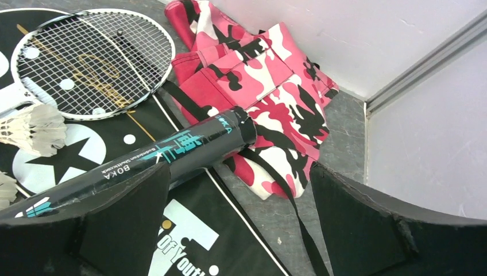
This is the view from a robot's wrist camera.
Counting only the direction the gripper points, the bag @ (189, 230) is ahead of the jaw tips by 3.5 centimeters.
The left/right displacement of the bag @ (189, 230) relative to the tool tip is 7.0 centimeters to the left.
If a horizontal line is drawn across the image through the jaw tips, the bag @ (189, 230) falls below it.
